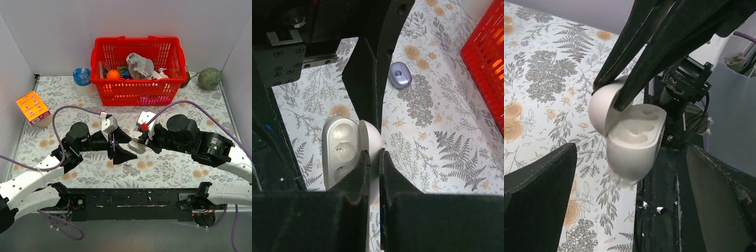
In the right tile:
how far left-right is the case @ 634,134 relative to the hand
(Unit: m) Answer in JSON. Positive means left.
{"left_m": -0.002}
